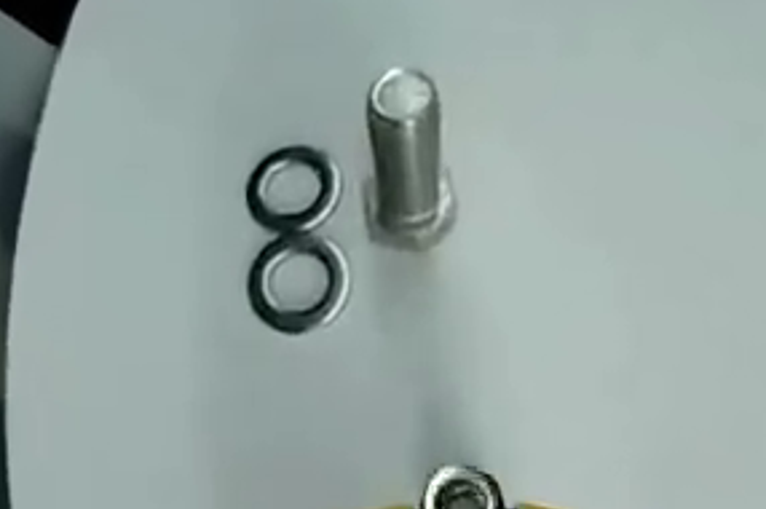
Input: Tell me the distance from the viewpoint to the thick bolt. I need it in metres.
Output: 0.149
Input: narrower than 0.0076 m, the thick bolt?
Output: no
Input: How do the white counter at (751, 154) and the washer compare, which is closer to the camera?
Output: washer
